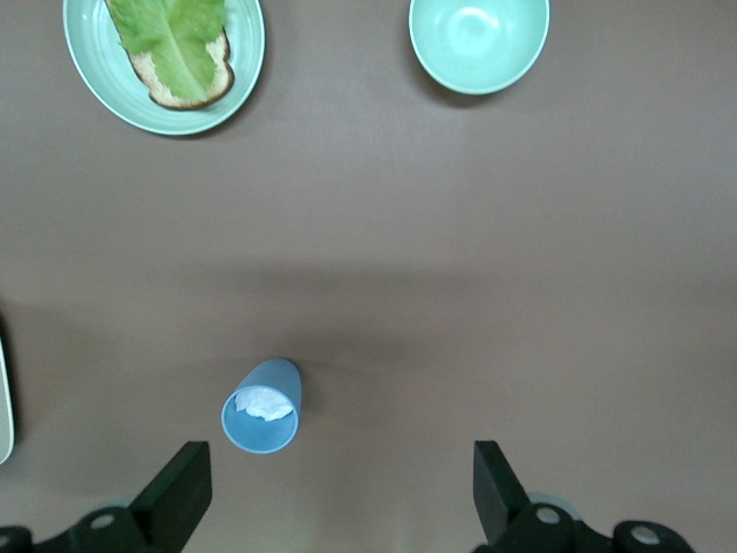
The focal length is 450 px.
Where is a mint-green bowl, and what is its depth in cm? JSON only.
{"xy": [475, 45], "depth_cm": 46.6}
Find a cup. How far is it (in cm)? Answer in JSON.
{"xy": [257, 434], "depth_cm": 49.4}
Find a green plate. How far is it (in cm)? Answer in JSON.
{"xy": [93, 40], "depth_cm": 45.4}
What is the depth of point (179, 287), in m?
0.53
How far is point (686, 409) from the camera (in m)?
0.58
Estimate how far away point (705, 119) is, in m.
0.50
